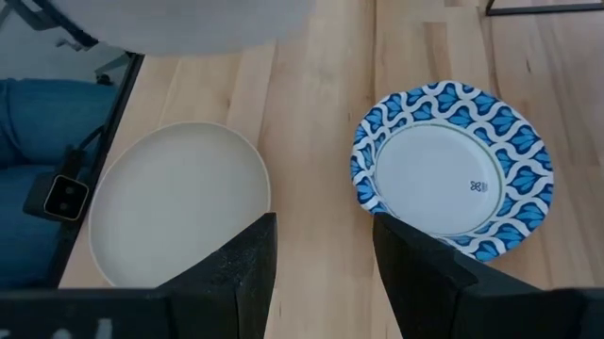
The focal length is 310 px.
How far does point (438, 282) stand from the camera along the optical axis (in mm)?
66

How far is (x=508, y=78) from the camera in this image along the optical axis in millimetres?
370

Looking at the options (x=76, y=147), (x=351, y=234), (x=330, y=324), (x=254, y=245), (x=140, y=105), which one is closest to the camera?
(x=254, y=245)

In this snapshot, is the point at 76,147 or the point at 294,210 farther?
the point at 76,147

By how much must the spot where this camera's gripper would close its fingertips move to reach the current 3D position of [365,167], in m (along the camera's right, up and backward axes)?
(0.054, 0.024, -0.194)

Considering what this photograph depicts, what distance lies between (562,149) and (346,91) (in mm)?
247

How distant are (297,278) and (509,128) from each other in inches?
10.33

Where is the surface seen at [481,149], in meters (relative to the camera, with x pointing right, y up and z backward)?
(0.200, 0.025, -0.335)

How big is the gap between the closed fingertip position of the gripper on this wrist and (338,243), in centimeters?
21.6

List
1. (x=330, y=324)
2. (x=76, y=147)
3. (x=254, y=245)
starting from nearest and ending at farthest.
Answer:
(x=254, y=245) < (x=330, y=324) < (x=76, y=147)

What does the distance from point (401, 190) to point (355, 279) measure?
105 millimetres

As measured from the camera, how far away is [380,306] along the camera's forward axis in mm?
289

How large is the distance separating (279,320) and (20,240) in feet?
1.369

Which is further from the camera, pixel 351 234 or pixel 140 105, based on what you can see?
pixel 140 105

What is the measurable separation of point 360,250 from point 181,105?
29.4cm

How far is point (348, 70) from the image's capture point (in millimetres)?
402

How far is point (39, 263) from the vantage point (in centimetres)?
44.4

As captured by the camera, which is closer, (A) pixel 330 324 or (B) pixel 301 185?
(A) pixel 330 324

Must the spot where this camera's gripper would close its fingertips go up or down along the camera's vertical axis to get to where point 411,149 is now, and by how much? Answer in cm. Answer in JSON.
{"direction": "up", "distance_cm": 4.4}

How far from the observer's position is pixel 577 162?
0.322 metres

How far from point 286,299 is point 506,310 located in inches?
10.89

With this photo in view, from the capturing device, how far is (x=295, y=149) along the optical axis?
36.5 centimetres

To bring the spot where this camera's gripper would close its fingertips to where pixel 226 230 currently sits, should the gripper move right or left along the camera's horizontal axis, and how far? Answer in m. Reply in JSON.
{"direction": "left", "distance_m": 0.089}

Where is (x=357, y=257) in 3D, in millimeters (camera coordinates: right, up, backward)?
(57, -86, -309)

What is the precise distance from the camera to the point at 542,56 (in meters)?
0.378

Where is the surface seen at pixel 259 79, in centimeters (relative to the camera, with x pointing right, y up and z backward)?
(-5.6, 12.5, -41.1)

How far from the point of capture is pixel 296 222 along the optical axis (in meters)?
0.329
